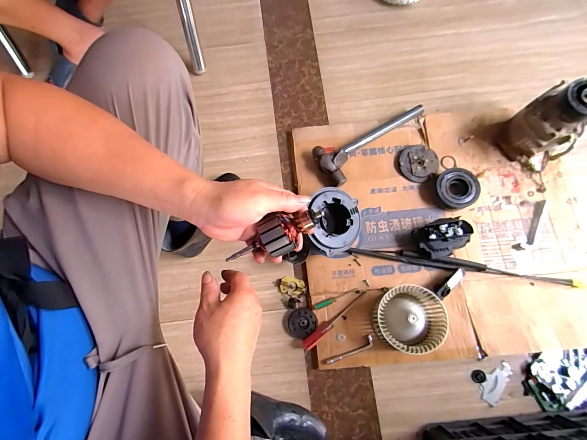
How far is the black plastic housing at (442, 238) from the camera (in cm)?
71.7
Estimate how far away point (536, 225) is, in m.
0.75
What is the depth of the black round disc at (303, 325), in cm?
72.6
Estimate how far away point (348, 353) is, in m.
0.68
